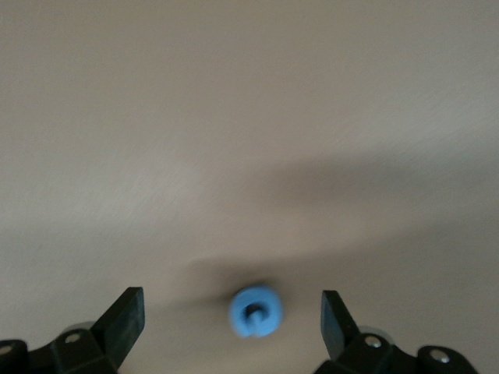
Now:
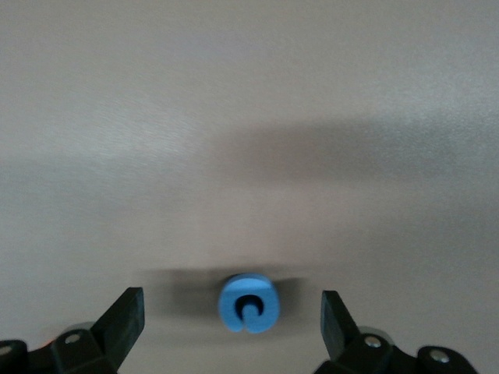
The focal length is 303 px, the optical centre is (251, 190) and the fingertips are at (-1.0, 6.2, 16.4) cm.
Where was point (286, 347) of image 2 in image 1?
[291, 348]
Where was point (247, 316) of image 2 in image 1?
[254, 321]
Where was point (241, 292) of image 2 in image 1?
[249, 301]
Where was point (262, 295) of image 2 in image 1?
[268, 303]
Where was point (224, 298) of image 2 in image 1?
[233, 307]
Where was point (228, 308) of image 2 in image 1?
[237, 316]
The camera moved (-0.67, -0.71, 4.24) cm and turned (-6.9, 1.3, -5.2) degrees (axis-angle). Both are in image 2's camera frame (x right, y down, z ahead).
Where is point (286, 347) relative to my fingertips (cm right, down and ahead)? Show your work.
In image 1: (291, 348)
Lens distortion: small
Corrected for the turn = (291, 348) rotated by (6.9, -1.3, 5.2) degrees = (270, 306)
Parallax in y = 306 - 347 = -41 px
Pixels from centre = 306 - 190 = 116 px
Depth = (focal length × move down - pixels from centre × move ahead) / parallax = (303 × (-0.71) - 116 × 4.24) / (-41) = (-215.13 - 491.84) / (-41) = -706.97 / (-41) = 17.2 cm
Right of the camera = (x - centre x) × depth / focal length = (286 - 251) × 17.2 / 303 = 2.0 cm
Down from the camera = (y - centre y) × depth / focal length = (347 - 190) × 17.2 / 303 = 8.9 cm
From the fingertips = (right, down, depth) - fingertips = (2.0, 8.9, 17.2) - (-1.0, 6.2, 16.4) = (3.0, 2.7, 0.8) cm
Would the fingertips close on that exact spot? no
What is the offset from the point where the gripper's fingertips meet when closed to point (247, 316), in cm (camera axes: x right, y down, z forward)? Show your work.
In image 1: (254, 321)
Lens distortion: small
Corrected for the turn = (254, 321) rotated by (6.9, -1.3, 5.2) degrees = (237, 279)
Parallax in y = 279 - 316 = -37 px
Pixels from centre = 279 - 190 = 89 px
Depth = (focal length × move down - pixels from centre × move ahead) / parallax = (303 × (-0.71) - 89 × 4.24) / (-37) = (-215.13 - 377.36) / (-37) = -592.49 / (-37) = 16.0 cm
Right of the camera = (x - centre x) × depth / focal length = (247 - 251) × 16.0 / 303 = -0.2 cm
Down from the camera = (y - centre y) × depth / focal length = (316 - 190) × 16.0 / 303 = 6.7 cm
From the fingertips = (right, down, depth) - fingertips = (-0.2, 6.7, 16.0) - (-1.0, 6.2, 16.4) = (0.8, 0.5, -0.4) cm
Would the fingertips close on that exact spot? yes
